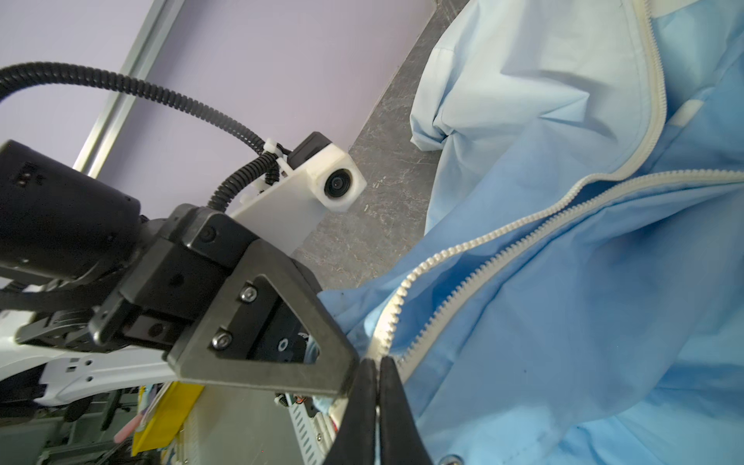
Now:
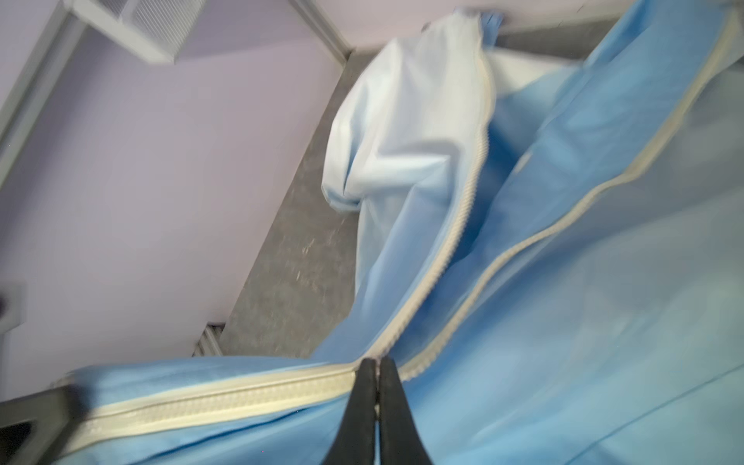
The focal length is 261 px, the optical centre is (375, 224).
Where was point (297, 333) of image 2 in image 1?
[359, 257]
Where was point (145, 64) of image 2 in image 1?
out of view
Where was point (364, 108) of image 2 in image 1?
[472, 33]
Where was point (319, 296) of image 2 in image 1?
[385, 227]
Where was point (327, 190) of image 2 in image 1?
[413, 121]
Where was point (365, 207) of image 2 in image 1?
[450, 146]
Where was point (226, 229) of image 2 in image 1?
hidden
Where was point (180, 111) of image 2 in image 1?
[281, 31]
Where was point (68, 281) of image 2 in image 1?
[181, 174]
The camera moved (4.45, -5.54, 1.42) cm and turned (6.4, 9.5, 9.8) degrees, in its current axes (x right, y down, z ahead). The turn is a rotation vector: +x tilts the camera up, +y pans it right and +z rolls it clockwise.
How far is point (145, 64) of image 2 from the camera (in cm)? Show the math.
Same point in image 1: out of view, so can't triangulate
Estimated depth ≈ 44.0 cm
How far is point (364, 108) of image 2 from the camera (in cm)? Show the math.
Same point in image 1: (472, 33)
Lens distortion: small, but non-square pixels can throw off triangulation
Estimated depth ≈ 36.3 cm
